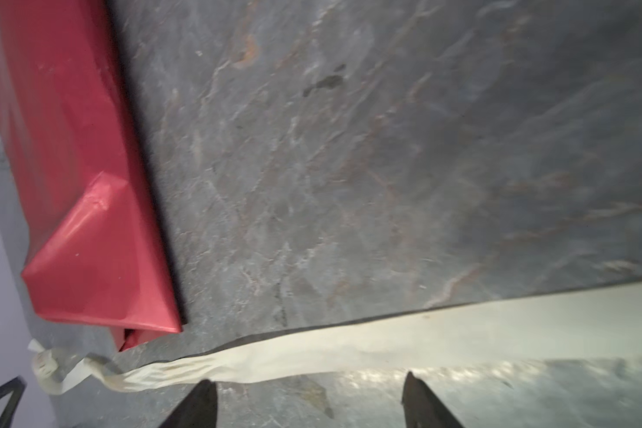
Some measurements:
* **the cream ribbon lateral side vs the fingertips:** right
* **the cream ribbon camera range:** 14cm
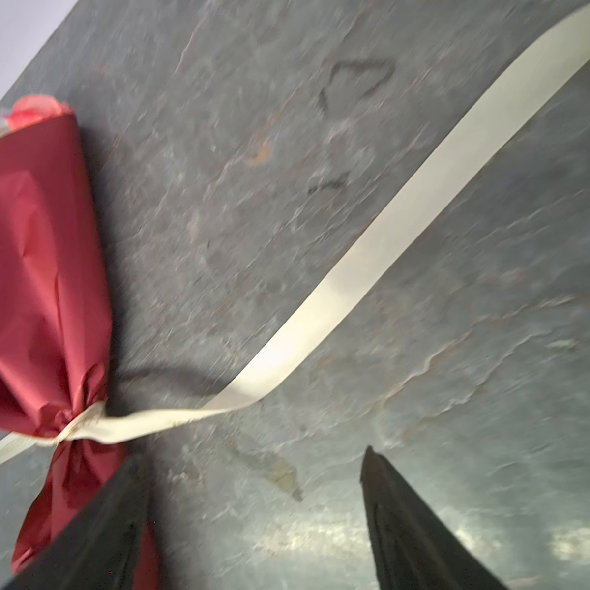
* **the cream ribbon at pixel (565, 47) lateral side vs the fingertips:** right
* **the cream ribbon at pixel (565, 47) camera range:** 16cm
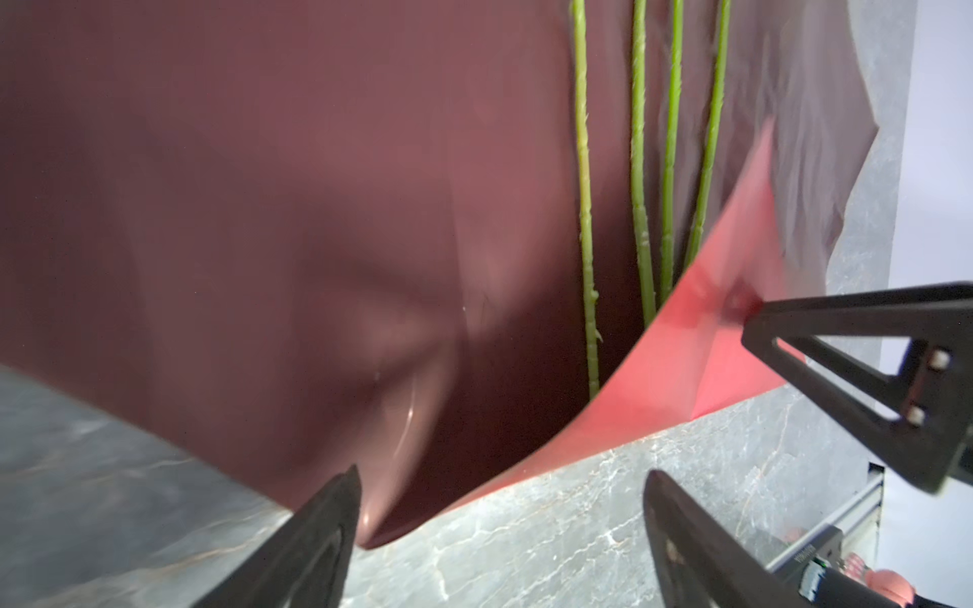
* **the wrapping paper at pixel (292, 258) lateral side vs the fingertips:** left
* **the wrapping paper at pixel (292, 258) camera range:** 10cm
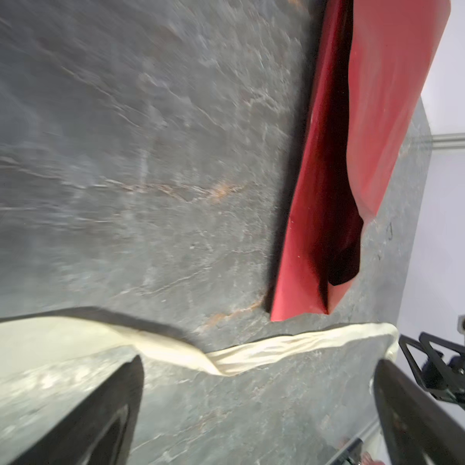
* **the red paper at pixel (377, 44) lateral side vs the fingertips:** right
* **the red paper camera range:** 25cm
